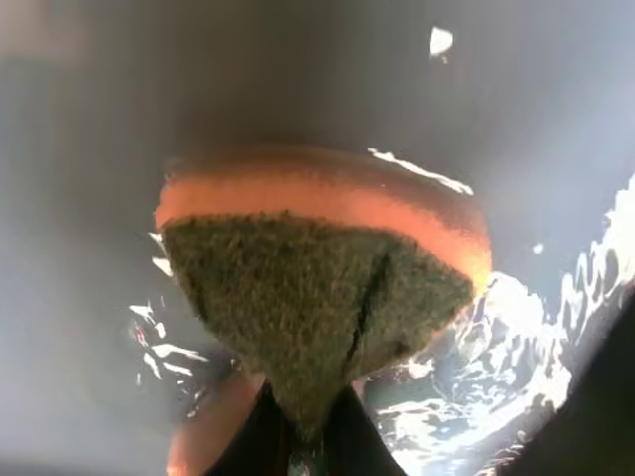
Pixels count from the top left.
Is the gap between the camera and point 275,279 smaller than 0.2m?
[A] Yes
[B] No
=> A
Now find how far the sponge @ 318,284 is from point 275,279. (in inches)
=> 0.3in
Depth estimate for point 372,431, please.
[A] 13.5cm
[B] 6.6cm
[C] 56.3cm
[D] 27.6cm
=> B
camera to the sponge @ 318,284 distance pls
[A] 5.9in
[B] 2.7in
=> B
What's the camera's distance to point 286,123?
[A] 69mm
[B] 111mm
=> A
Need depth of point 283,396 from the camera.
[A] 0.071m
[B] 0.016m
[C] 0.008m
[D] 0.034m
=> A
